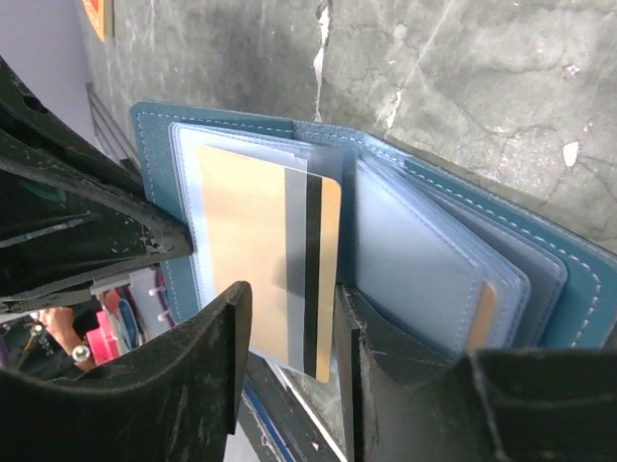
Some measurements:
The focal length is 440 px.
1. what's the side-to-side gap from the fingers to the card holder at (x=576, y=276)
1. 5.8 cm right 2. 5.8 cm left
1. 5.8 cm right
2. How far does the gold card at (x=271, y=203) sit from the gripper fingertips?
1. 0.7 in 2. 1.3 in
2. 1.3 in
